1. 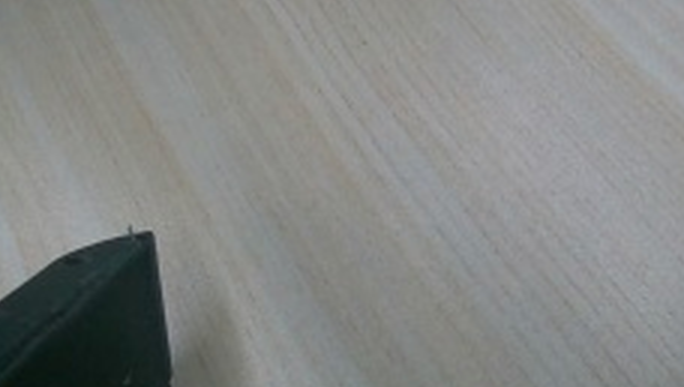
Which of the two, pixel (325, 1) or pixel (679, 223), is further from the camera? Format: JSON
{"answer": "pixel (325, 1)"}

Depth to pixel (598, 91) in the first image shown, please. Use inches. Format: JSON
{"answer_in": 5}

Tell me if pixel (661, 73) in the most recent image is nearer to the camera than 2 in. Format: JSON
{"answer": false}

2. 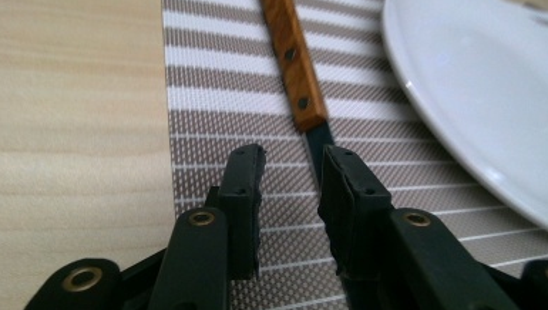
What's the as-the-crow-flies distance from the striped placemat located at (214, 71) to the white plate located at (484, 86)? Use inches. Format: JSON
{"answer_in": 7}

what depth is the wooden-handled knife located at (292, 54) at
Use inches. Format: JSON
{"answer_in": 6}

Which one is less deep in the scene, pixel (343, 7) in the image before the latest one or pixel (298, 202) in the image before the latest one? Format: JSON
{"answer": "pixel (298, 202) in the image before the latest one"}

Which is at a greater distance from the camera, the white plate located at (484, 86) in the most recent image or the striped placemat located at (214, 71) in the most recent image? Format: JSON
{"answer": "white plate"}

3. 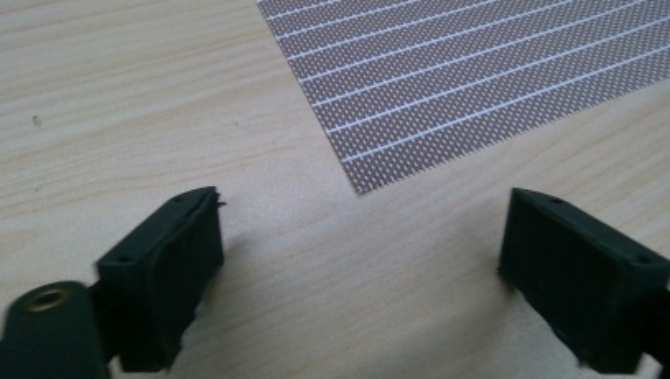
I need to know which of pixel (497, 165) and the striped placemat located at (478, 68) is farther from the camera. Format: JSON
{"answer": "striped placemat located at (478, 68)"}

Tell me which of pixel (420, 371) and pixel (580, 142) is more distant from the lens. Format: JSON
{"answer": "pixel (580, 142)"}

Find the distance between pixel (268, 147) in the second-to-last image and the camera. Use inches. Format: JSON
{"answer_in": 5}

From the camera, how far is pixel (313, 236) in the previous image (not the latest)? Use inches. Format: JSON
{"answer_in": 4}

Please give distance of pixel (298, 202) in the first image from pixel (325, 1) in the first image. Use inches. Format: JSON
{"answer_in": 2}

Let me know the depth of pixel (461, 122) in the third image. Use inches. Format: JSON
{"answer_in": 5}

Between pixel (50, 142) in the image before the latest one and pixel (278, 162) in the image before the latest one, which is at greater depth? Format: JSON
{"answer": "pixel (278, 162) in the image before the latest one"}

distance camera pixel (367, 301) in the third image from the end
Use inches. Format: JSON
{"answer_in": 4}

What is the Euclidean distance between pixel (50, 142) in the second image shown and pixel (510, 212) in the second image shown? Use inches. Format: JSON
{"answer_in": 8}

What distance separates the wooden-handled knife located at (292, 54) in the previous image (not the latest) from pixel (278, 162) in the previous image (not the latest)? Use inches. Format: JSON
{"answer_in": 2}

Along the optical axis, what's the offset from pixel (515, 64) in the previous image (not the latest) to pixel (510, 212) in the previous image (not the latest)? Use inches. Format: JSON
{"answer_in": -3}

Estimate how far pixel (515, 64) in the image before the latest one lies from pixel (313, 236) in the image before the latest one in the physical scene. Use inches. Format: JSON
{"answer_in": 9}

